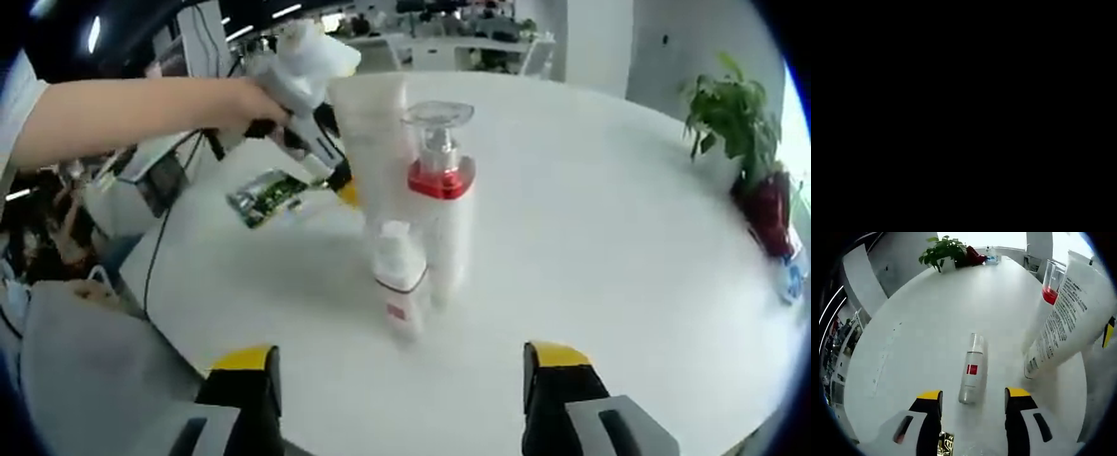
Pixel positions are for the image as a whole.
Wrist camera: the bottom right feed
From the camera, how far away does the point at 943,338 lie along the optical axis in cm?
22.4

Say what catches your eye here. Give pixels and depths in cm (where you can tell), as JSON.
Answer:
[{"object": "table", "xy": [926, 325], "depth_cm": 26.0}, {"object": "potted plant", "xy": [942, 253]}, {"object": "pump bottle", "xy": [1049, 290]}, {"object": "small bottle", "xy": [971, 370], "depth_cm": 14.4}, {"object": "tube", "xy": [1073, 320]}]

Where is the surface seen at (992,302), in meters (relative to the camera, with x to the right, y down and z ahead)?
(0.070, -0.126, 0.274)

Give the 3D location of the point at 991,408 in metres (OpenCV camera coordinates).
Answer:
(0.034, 0.104, 0.131)

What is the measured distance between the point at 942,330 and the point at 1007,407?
21.6 cm

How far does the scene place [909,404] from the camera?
14.5 cm

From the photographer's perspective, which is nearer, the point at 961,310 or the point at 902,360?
the point at 902,360

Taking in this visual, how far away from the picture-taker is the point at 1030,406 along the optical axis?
0.197ft

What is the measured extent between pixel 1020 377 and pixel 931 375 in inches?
6.62

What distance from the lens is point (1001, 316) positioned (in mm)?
235

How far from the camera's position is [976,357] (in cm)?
15.6

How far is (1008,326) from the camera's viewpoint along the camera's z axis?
0.216 m

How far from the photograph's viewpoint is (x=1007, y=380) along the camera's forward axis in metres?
0.153

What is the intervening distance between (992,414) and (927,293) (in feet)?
1.641

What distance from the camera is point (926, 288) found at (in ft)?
1.476

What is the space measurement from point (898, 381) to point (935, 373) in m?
0.107

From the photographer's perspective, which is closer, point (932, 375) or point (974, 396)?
point (974, 396)
